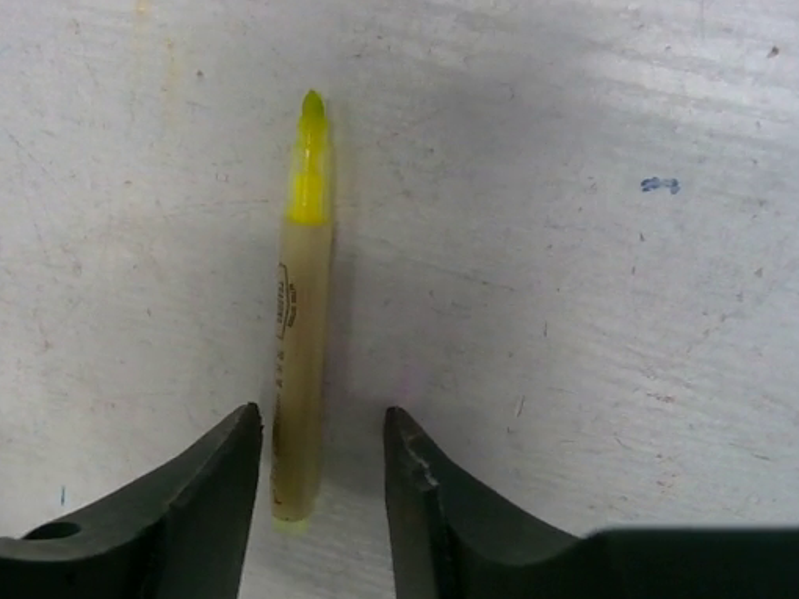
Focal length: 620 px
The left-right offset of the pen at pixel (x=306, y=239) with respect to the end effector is 0.003m left.
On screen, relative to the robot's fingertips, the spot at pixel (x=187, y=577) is lower.
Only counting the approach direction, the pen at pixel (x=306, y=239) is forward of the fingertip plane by 0.022m.
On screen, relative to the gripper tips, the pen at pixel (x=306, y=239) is higher.
